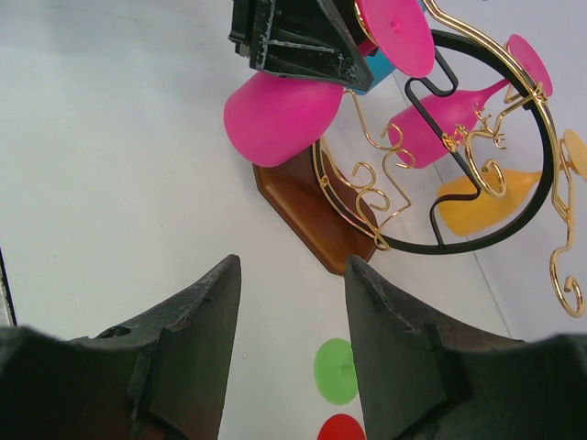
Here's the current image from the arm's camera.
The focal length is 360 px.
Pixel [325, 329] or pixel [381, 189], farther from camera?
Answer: pixel [381, 189]
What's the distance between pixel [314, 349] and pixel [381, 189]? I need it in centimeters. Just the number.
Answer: 30.0
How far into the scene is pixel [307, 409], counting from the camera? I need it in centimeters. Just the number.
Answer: 39.8
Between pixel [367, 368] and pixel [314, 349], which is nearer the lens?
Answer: pixel [367, 368]
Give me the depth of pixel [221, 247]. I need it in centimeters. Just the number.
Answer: 40.7
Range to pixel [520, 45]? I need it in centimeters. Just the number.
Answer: 37.2
